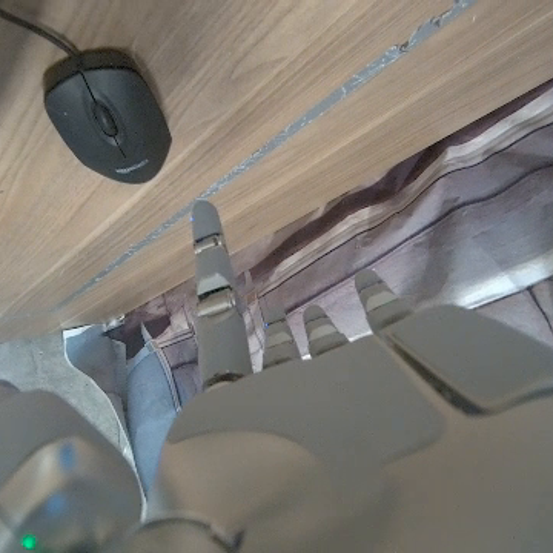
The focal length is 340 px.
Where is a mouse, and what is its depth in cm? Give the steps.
Location: (100, 102)
Endpoints: (73, 57), (145, 182)
Size in pixels = √((145 − 73)² + (182 − 57)²) = 144 px
True size ≈ 8.2 cm
Distance from the camera = focal length × true size / size in pixels = 340 × 8.2 / 144 = 19.4 cm
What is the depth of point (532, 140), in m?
0.435
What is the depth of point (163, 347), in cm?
83.6
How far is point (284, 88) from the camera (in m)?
0.253
